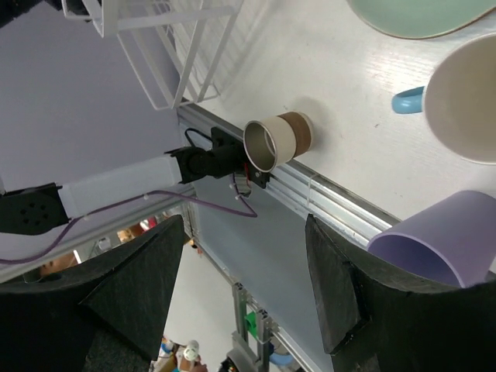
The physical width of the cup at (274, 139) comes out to 6.5 centimeters.
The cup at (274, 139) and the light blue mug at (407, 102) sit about 19.9 centimeters from each other.
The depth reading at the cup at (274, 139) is 41.4 centimeters.
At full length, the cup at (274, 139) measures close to 10.5 centimeters.
